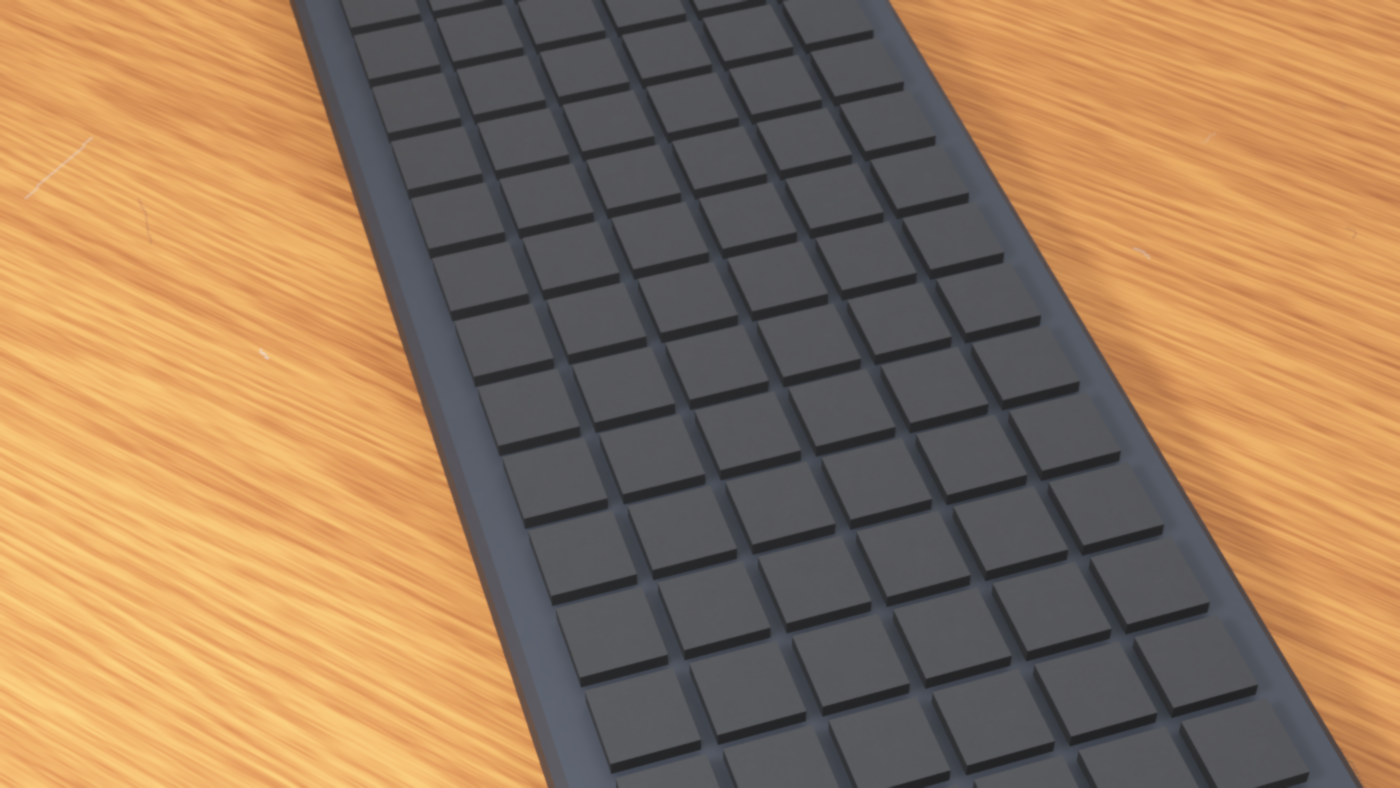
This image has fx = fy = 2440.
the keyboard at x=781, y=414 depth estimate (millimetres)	466
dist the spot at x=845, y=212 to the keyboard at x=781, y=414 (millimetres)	58
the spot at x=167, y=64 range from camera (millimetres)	568
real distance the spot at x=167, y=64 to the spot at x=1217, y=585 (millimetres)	275
